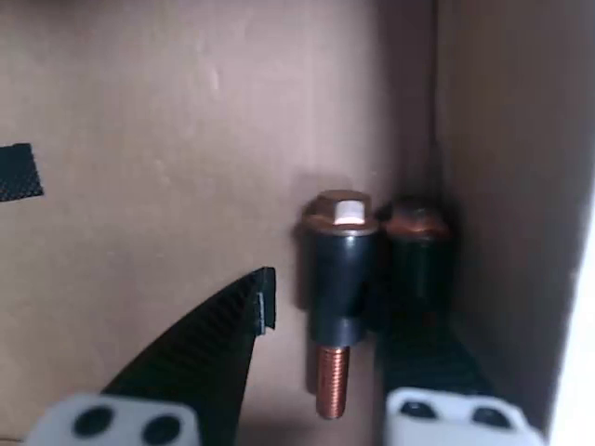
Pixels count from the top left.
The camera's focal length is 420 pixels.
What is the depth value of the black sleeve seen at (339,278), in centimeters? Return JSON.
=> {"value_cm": 13}
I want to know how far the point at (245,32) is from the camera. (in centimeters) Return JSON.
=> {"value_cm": 12}
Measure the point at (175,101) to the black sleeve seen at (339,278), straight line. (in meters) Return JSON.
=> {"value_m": 0.07}
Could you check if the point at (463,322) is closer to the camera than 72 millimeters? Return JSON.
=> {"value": false}
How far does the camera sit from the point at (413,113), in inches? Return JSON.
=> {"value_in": 5}
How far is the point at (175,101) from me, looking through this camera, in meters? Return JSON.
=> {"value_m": 0.12}
